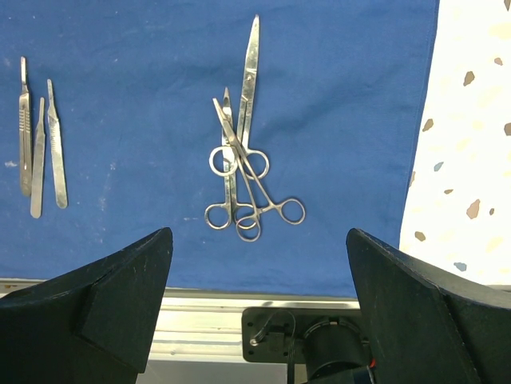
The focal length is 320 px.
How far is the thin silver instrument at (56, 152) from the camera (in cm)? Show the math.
Actual size ~ 12.4 cm
Endpoints: (49, 79), (62, 208)
Size in pixels = sqrt((62 - 49)**2 + (208 - 79)**2) = 130 px
Depth = focal length * actual size / size in pixels = 320 * 12.4 / 130 = 30.5 cm
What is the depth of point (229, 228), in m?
0.319
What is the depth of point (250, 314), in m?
0.347
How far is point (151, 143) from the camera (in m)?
0.292
